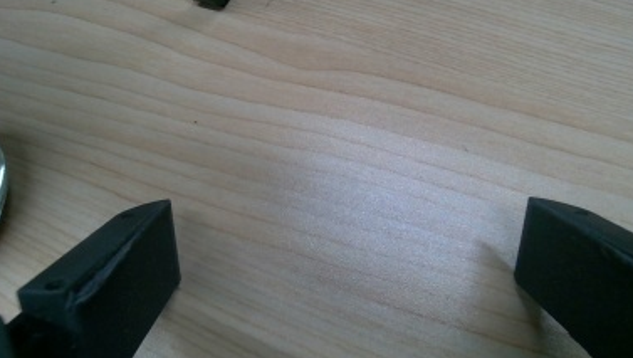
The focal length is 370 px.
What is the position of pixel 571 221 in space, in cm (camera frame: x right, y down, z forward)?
(4.8, 0.8, 6.9)

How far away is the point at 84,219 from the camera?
3.61 inches

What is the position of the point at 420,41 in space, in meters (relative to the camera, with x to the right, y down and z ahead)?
(0.035, -0.046, 0.123)

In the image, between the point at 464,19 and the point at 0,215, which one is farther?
the point at 464,19

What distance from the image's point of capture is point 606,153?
0.338 feet

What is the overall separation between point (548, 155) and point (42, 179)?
5.45 inches

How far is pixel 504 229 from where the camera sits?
0.092m

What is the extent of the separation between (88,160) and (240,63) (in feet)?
0.174

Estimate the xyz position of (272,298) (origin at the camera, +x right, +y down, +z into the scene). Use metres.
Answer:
(-0.010, 0.027, 0.083)

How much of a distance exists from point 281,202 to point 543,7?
0.119 m

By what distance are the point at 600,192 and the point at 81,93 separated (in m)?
0.150

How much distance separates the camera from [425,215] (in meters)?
0.093

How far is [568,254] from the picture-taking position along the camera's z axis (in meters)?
0.069

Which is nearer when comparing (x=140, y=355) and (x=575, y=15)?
(x=140, y=355)

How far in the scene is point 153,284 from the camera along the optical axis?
6.9 centimetres

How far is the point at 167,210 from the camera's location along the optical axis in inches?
2.90

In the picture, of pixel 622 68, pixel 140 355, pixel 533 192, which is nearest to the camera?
pixel 140 355

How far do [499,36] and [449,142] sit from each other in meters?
0.050

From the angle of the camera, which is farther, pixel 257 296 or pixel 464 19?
pixel 464 19

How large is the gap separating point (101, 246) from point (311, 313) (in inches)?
1.78

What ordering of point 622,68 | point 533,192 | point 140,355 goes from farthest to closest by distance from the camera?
point 622,68 > point 533,192 > point 140,355

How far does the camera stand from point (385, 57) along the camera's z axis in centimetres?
11.9

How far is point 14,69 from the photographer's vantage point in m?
0.114
